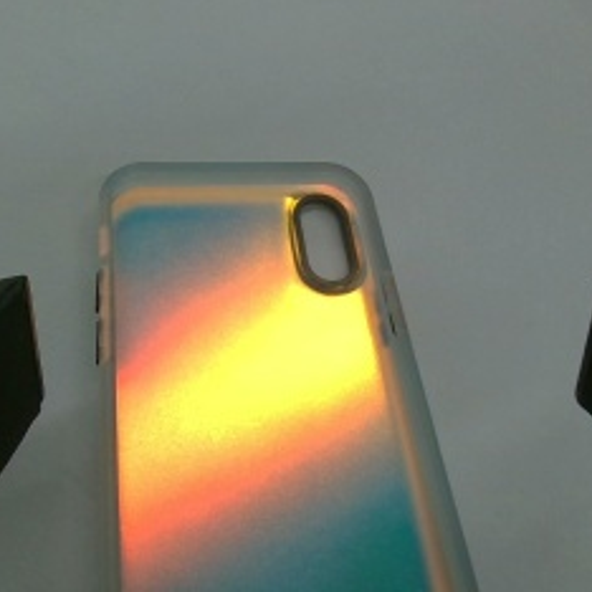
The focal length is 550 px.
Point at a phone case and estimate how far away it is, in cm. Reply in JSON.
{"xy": [282, 484], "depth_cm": 12.4}
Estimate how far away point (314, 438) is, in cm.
13.0
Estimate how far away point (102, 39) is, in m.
0.18
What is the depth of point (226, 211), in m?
0.16
